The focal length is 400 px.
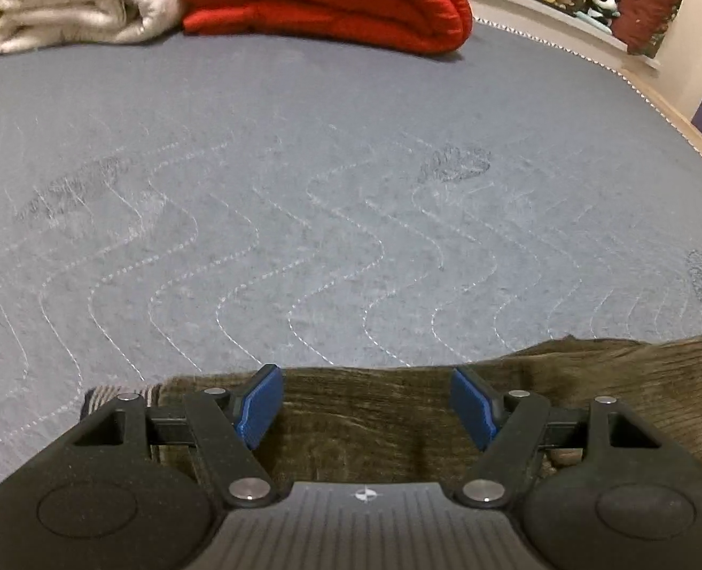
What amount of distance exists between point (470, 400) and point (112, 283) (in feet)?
0.954

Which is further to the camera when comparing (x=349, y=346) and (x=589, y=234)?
(x=589, y=234)

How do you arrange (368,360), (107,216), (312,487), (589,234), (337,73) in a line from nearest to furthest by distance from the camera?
(312,487) → (368,360) → (107,216) → (589,234) → (337,73)

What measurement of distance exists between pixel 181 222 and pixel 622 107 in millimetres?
1134

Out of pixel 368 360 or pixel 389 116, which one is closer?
pixel 368 360

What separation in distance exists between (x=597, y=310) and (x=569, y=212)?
157 millimetres

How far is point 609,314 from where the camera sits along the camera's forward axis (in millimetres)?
346

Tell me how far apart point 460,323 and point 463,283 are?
0.044m

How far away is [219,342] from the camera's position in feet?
0.894

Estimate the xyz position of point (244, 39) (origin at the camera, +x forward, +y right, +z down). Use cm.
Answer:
(65.6, -21.6, -47.8)

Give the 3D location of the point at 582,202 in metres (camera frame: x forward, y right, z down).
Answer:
(0.468, 0.314, -0.112)

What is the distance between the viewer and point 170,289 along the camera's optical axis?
292 mm

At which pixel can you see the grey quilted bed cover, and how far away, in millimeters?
[326,186], 398 millimeters

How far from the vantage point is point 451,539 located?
0.164ft

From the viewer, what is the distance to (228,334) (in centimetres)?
27.8

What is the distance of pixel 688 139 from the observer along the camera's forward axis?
0.865 meters

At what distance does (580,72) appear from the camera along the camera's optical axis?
3.183 ft

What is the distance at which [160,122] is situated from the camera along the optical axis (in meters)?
0.435
